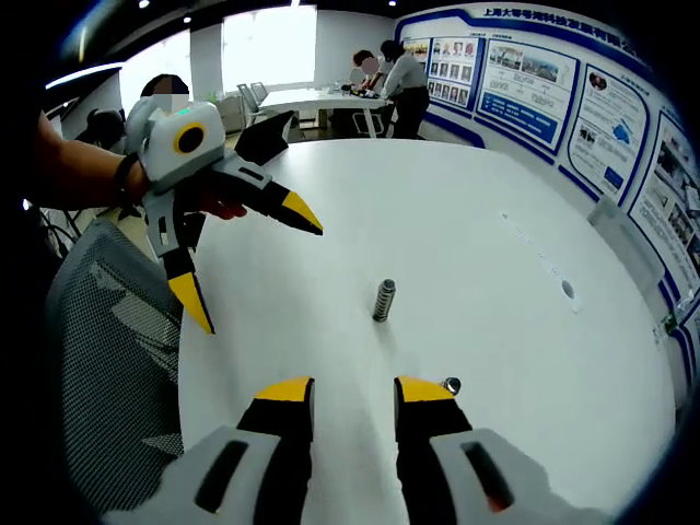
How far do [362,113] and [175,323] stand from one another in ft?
7.597

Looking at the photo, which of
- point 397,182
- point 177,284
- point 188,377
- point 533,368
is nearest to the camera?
point 177,284

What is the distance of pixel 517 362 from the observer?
0.676 feet

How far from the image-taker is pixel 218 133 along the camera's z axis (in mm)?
138

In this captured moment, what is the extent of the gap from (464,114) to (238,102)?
3.563 metres

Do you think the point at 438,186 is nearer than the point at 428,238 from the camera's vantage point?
No

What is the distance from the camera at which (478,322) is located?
244 mm

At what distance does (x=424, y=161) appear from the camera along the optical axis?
56.8 centimetres

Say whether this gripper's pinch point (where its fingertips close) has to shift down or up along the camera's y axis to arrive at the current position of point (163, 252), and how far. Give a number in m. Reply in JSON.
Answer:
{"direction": "up", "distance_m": 0.075}

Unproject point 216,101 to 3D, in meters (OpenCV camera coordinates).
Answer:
(-2.347, -2.882, 2.608)

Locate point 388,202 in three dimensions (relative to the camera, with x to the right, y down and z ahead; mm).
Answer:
(63, -121, 401)

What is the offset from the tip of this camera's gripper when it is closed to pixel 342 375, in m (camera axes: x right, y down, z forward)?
(-0.014, 0.036, 0.075)

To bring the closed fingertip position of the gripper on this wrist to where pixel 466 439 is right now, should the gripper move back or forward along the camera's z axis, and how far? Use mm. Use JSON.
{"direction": "back", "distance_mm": 72}

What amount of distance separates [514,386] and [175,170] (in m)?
0.381

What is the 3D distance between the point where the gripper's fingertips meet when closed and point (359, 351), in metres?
0.094

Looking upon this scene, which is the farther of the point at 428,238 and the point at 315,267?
the point at 428,238

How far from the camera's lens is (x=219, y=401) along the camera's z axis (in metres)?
0.168

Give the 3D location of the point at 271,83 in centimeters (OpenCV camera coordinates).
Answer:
(-143.4, -326.2, 286.5)

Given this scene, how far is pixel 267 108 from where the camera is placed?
1.503 m

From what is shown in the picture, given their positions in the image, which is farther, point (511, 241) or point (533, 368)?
point (511, 241)

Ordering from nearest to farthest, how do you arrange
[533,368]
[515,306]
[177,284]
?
1. [177,284]
2. [533,368]
3. [515,306]

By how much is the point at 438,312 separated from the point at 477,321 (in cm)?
5.3

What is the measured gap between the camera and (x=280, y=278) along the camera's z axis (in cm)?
27.3

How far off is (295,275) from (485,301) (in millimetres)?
245

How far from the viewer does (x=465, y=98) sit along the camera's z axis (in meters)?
2.011

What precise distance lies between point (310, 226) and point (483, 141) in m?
2.773

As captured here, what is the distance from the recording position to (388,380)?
199mm
